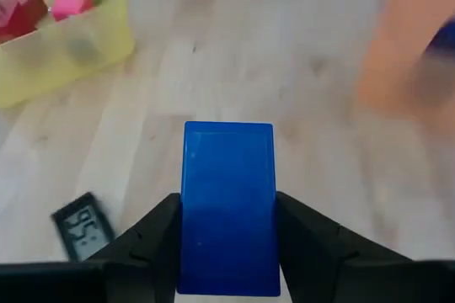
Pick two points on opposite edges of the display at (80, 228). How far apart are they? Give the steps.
Physical size ≈ 3.5 cm
Edges: (62, 239), (105, 215)
Apparent size = √((105 - 62)² + (239 - 215)²) = 49 px
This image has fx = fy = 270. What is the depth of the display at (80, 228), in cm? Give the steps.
Distance from the camera = focal length × physical size / apparent size = 270 × 3.5 / 49 = 19.3 cm
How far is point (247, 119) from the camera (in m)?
0.246
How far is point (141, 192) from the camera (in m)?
0.224
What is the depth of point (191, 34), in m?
0.316
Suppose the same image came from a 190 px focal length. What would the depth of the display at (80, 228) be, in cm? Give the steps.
Distance from the camera = focal length × physical size / apparent size = 190 × 3.5 / 49 = 13.6 cm
